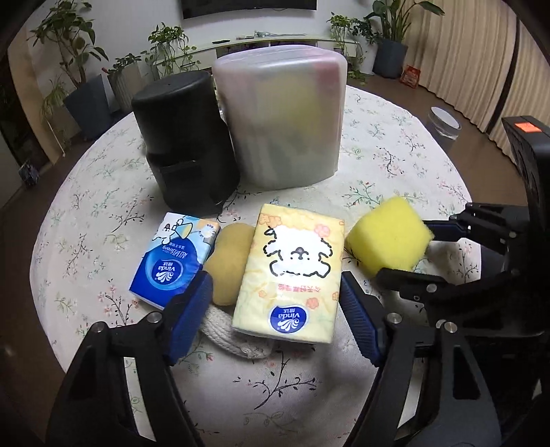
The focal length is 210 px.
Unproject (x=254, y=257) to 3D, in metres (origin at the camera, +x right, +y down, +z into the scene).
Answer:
(-0.010, 0.020, 0.109)

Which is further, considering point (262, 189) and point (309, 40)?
point (309, 40)

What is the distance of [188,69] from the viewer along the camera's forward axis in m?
1.31

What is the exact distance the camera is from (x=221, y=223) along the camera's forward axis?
0.604 ft

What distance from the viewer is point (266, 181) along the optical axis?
199 mm

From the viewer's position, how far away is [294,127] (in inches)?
6.17

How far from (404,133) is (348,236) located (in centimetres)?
24.7

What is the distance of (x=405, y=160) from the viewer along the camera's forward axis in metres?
0.23

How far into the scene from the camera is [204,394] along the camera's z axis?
0.10 meters

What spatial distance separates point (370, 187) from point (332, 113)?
0.09m

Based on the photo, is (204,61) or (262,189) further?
(204,61)

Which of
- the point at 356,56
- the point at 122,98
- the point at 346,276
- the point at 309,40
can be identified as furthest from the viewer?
the point at 356,56

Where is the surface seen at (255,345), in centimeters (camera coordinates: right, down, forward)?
(-1.0, 7.4, 10.9)

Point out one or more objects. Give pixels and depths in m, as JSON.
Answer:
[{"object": "black container", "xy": [186, 144], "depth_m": 0.143}, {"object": "translucent bin", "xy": [280, 120], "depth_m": 0.149}, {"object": "yellow tissue pack", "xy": [292, 272], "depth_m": 0.106}, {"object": "grey floor bin", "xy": [443, 127], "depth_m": 0.728}, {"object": "blue tissue pack", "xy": [175, 256], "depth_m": 0.137}, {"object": "round floral table", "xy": [395, 151], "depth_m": 0.246}]

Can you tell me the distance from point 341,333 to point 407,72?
9.738 feet

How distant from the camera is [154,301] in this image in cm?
11.9

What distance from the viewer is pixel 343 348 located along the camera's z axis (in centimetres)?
12.0

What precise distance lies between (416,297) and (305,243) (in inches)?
3.24
